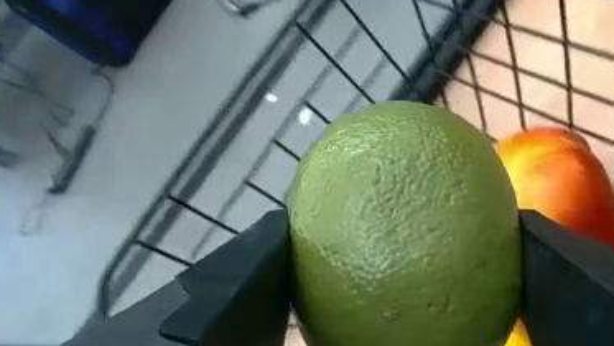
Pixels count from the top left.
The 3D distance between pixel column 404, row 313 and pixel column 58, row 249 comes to 2.2 m.
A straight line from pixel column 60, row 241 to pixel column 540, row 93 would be 2.1 m long.
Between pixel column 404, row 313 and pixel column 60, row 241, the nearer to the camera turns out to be pixel column 404, row 313.
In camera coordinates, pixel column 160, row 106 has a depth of 2.1 m.
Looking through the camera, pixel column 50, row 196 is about 2.2 m away.
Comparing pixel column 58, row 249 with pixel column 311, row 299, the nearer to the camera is pixel column 311, row 299.
